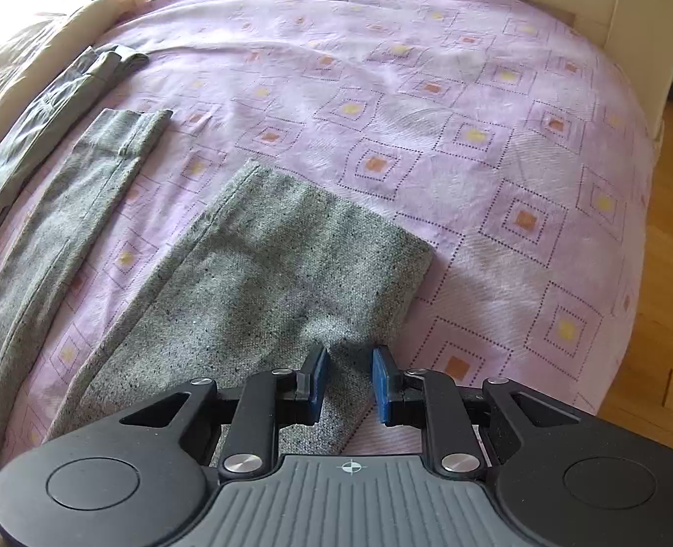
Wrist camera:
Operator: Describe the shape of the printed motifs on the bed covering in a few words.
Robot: Nested diamonds with dotted outlines
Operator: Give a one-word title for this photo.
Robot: Laundry
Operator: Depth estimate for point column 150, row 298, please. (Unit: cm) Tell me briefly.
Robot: 18.8 centimeters from the camera.
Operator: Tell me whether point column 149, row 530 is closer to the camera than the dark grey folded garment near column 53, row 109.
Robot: yep
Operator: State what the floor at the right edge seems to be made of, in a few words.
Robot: Wood or wood-look flooring
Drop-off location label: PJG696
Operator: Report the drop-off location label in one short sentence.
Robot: The drop-off location label is PJG696.
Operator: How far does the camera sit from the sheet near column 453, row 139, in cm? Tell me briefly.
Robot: 18.7 centimeters from the camera.
